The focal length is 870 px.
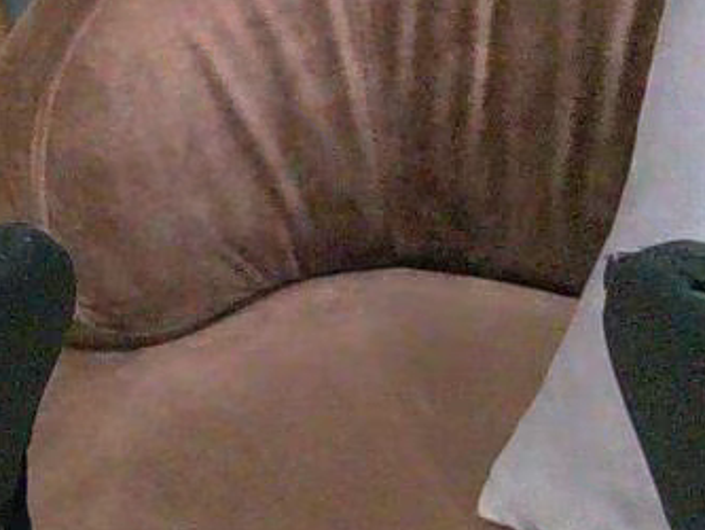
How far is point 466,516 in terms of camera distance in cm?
52.9

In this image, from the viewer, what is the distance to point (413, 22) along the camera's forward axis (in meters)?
0.662

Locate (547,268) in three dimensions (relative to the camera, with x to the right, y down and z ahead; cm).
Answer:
(15.3, 0.2, 70.5)

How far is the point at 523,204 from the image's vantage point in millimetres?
681

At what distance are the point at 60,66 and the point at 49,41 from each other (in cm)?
2.5

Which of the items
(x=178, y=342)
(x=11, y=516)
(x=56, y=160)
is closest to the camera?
(x=11, y=516)

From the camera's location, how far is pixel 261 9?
65.0 centimetres

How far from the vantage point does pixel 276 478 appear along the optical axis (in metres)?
0.556

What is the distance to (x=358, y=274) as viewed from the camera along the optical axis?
75.8cm

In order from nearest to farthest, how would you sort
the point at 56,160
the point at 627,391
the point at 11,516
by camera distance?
the point at 11,516 → the point at 627,391 → the point at 56,160

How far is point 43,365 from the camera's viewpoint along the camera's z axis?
9.0 cm

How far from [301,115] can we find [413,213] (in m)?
0.126

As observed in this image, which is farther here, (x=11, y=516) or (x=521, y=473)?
(x=521, y=473)

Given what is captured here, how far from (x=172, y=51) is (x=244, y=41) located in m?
0.057

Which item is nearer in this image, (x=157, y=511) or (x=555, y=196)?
(x=157, y=511)

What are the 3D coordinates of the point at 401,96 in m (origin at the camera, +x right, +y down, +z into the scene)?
(0.038, -0.132, 0.680)

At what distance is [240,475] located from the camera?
1.834 ft

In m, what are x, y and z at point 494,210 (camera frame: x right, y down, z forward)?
(0.111, -0.043, 0.694)

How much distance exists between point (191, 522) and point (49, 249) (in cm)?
47.2

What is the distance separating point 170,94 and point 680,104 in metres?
0.349

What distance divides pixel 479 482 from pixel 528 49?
310 mm

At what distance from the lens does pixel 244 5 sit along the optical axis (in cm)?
64.6

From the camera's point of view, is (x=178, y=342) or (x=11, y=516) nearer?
(x=11, y=516)
